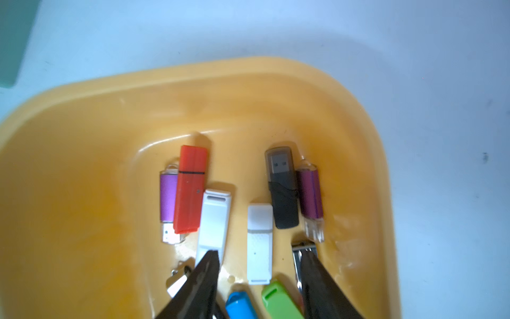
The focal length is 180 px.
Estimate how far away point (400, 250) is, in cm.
14.1
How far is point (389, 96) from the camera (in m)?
0.13
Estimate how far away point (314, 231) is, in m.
0.13
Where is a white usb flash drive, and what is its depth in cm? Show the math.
Position in the image: (259, 242)
Endpoints: (260, 203), (260, 284)
Size in the image = 284 - 203 = 81 px
Physical size ~ 5.6 cm
Distance from the camera = focal length * physical size / size in the image = 180 * 5.6 / 81 = 12.4 cm
